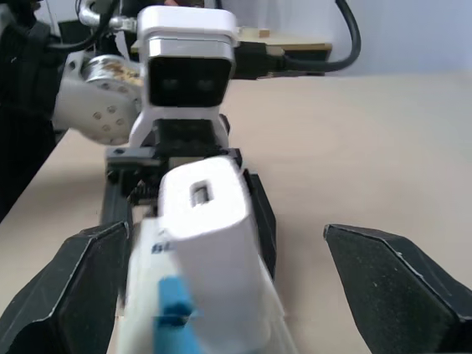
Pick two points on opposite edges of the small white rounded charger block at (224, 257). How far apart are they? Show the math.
True size: about 2.4 cm
Edge pixels: (179, 266), (258, 252)
Size in pixels = sqrt((258 - 179)^2 + (266 - 252)^2) = 80 px
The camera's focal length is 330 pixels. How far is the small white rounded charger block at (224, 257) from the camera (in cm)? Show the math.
Depth = focal length * true size / size in pixels = 330 * 2.4 / 80 = 9.9 cm
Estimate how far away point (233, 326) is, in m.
0.110
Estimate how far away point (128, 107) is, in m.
0.245
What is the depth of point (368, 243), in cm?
8.0
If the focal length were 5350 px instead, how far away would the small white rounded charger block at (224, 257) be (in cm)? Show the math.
Depth = focal length * true size / size in pixels = 5350 * 2.4 / 80 = 160.5 cm
